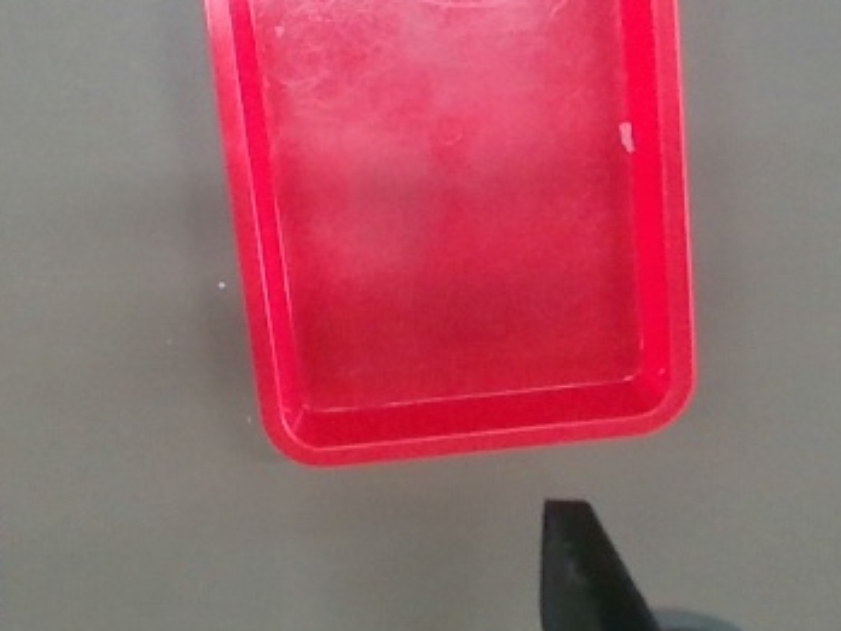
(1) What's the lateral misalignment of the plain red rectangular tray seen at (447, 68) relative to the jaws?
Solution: 0.079 metres to the right
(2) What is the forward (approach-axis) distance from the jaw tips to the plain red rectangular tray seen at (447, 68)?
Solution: around 0.404 metres
